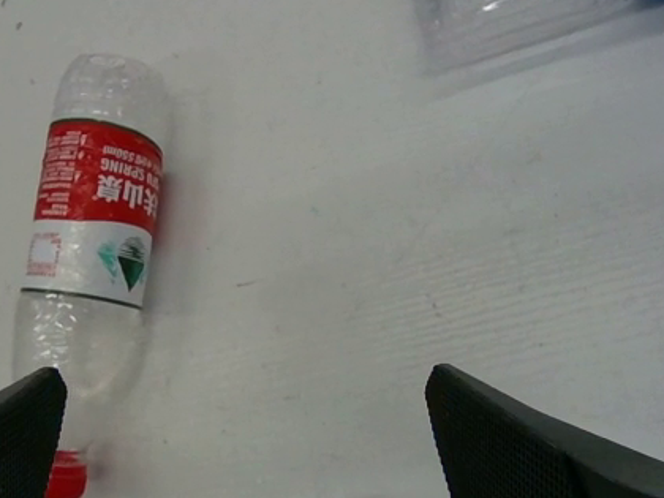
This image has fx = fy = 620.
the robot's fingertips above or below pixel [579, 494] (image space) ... Above.
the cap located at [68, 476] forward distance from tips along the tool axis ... 45 millimetres.
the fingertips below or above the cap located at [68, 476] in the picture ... Above.
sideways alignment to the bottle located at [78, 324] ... 82 millimetres to the left.
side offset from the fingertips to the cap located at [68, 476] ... 89 millimetres to the left.
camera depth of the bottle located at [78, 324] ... 298 millimetres.
